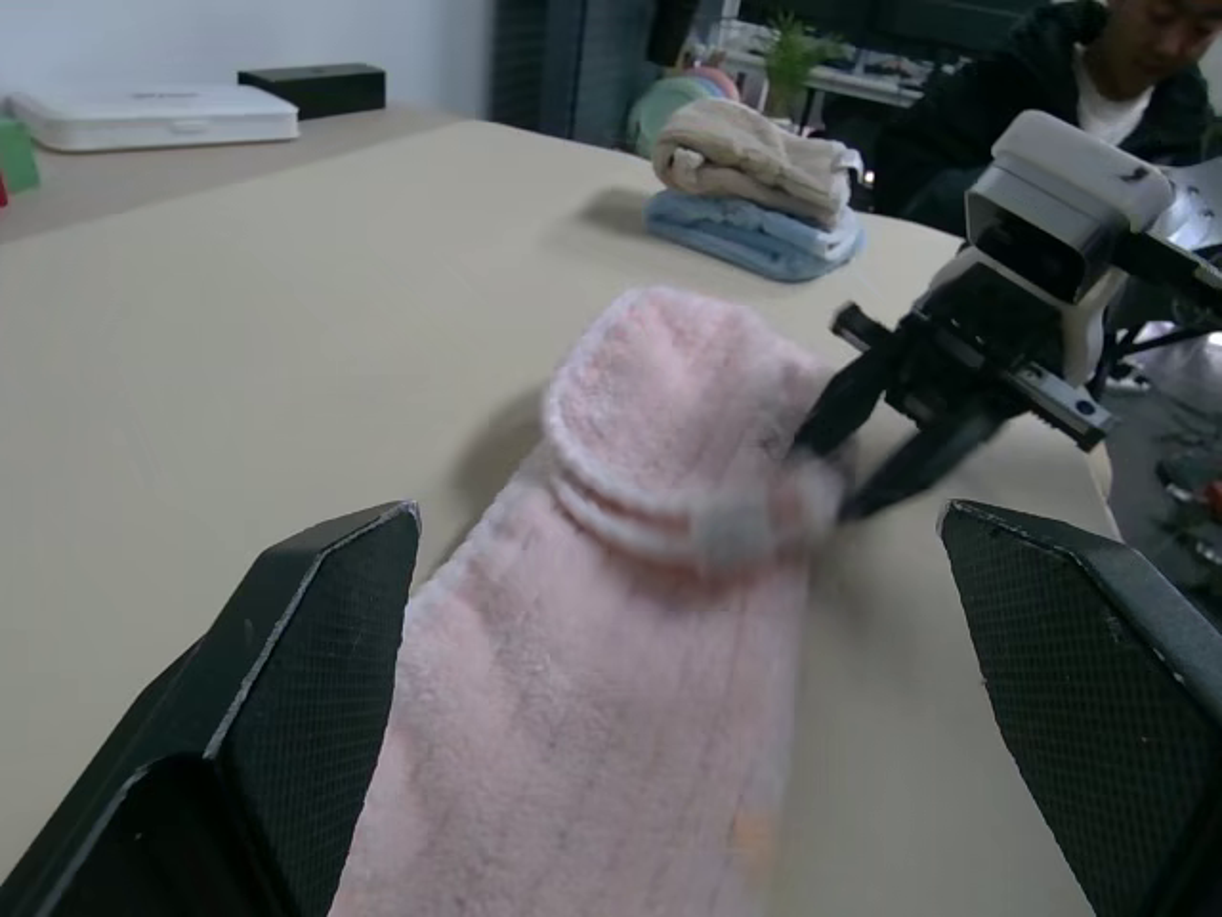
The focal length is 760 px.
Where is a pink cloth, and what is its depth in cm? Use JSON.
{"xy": [583, 759], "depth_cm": 19.3}
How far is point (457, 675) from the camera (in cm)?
20.8
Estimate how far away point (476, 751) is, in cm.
19.0
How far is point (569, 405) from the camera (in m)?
0.29
